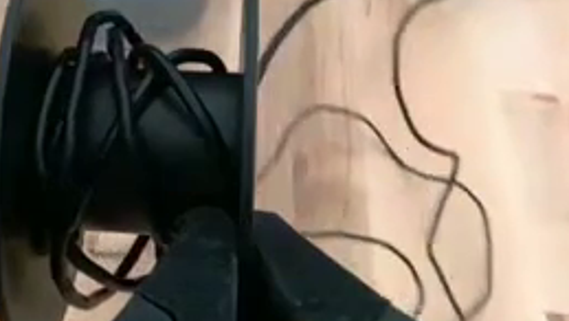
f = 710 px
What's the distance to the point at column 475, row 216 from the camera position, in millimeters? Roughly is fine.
436

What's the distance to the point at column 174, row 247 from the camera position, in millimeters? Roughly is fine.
88

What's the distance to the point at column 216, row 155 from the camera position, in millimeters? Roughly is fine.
116

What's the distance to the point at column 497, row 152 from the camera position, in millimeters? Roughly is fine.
467

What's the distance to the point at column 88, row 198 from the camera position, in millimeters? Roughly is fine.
118

